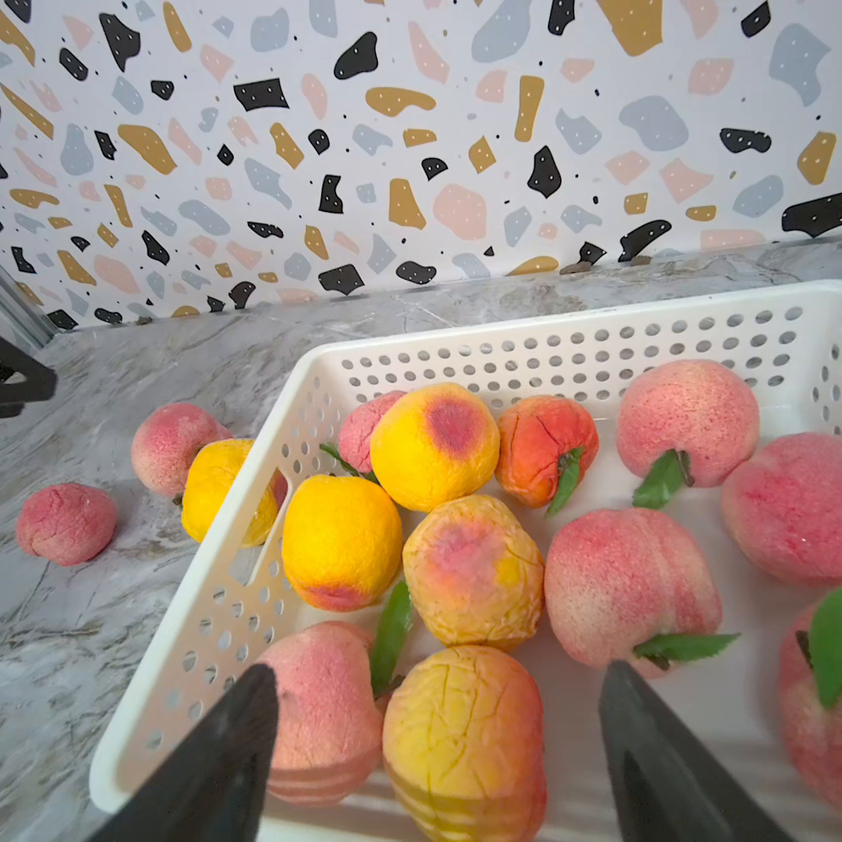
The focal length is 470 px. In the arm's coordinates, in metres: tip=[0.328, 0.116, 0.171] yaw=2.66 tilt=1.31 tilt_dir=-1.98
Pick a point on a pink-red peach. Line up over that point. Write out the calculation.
Pink-red peach: pixel (629, 586)
Where the gripper would land: (518, 814)
Offset right in the picture ~ 0.053 m
Offset up in the picture ~ 0.062 m
Picture right, in the arm's axes = (cos(yaw), sin(yaw)) = (cos(2.66), sin(2.66)) = (-0.886, 0.463)
Picture up, in the arm's axes = (-sin(yaw), cos(yaw)) = (-0.463, -0.886)
Move = offset right * picture right + offset up * picture up = 0.053 * (-0.886, 0.463) + 0.062 * (-0.463, -0.886) = (-0.076, -0.030) m
Goal = tip + move = (0.328, 0.116) + (-0.076, -0.030) = (0.252, 0.086) m
Distance to move = sqrt((-0.076)**2 + (-0.030)**2) = 0.082 m
Lined up to begin with (within 0.02 m)? 0.082 >= 0.02, so no
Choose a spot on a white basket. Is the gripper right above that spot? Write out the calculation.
White basket: pixel (839, 372)
Where the gripper would land: (518, 814)
Offset right in the picture ~ 0.196 m
Offset up in the picture ~ 0.173 m
Picture right, in the arm's axes = (cos(yaw), sin(yaw)) = (cos(2.66), sin(2.66)) = (-0.886, 0.463)
Picture up, in the arm's axes = (-sin(yaw), cos(yaw)) = (-0.463, -0.886)
Move = offset right * picture right + offset up * picture up = 0.196 * (-0.886, 0.463) + 0.173 * (-0.463, -0.886) = (-0.254, -0.063) m
Goal = tip + move = (0.328, 0.116) + (-0.254, -0.063) = (0.074, 0.053) m
Distance to move = sqrt((-0.254)**2 + (-0.063)**2) = 0.262 m
Lined up (within 0.02 m)? 0.262 >= 0.02, so no
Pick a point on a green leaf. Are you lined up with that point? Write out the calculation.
Green leaf: pixel (839, 624)
Where the gripper would land: (518, 814)
Offset right in the picture ~ 0.113 m
Offset up in the picture ~ 0.036 m
Picture right, in the arm's axes = (cos(yaw), sin(yaw)) = (cos(2.66), sin(2.66)) = (-0.886, 0.463)
Picture up, in the arm's axes = (-sin(yaw), cos(yaw)) = (-0.463, -0.886)
Move = offset right * picture right + offset up * picture up = 0.113 * (-0.886, 0.463) + 0.036 * (-0.463, -0.886) = (-0.117, 0.020) m
Goal = tip + move = (0.328, 0.116) + (-0.117, 0.020) = (0.211, 0.136) m
Distance to move = sqrt((-0.117)**2 + 0.020**2) = 0.119 m
Lined up (within 0.02 m)? 0.119 >= 0.02, so no
